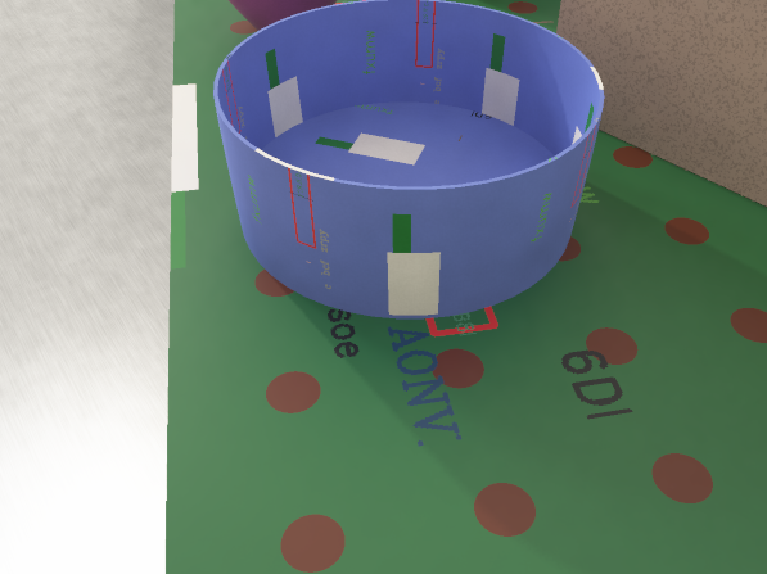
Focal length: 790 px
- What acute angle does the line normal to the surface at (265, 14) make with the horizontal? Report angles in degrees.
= 34
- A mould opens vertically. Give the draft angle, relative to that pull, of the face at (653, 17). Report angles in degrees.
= 0
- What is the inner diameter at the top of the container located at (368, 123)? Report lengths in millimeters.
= 129
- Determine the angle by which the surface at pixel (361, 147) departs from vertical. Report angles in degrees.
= 90
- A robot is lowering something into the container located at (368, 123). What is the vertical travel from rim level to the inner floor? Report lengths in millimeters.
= 44
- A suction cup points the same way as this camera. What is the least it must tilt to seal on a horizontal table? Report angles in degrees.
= 48
